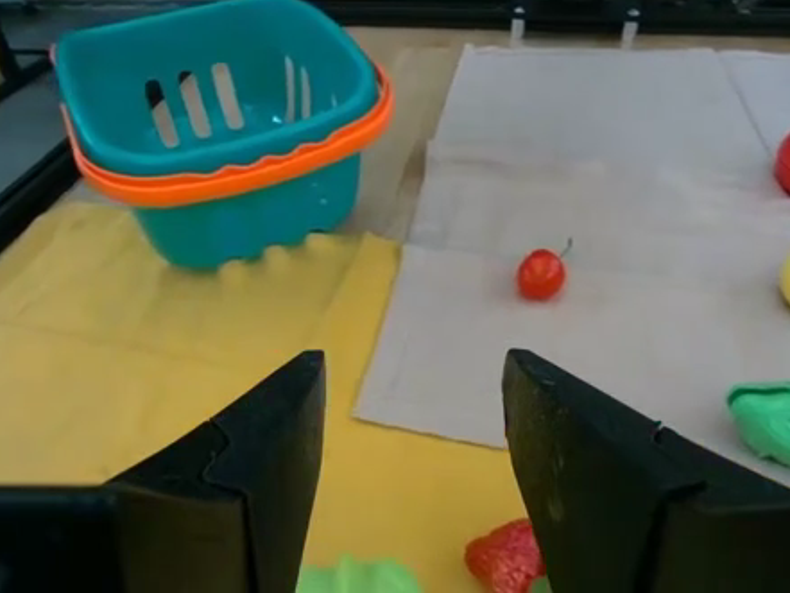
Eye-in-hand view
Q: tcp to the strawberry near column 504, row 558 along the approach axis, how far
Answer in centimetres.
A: 5.1 centimetres
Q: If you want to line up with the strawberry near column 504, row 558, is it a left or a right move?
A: Right
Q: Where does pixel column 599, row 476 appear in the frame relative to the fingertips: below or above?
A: Below
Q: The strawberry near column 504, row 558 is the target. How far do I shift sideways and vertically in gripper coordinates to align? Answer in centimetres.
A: Right 3.5 centimetres, down 9.7 centimetres
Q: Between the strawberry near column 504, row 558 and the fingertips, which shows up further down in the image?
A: The strawberry near column 504, row 558
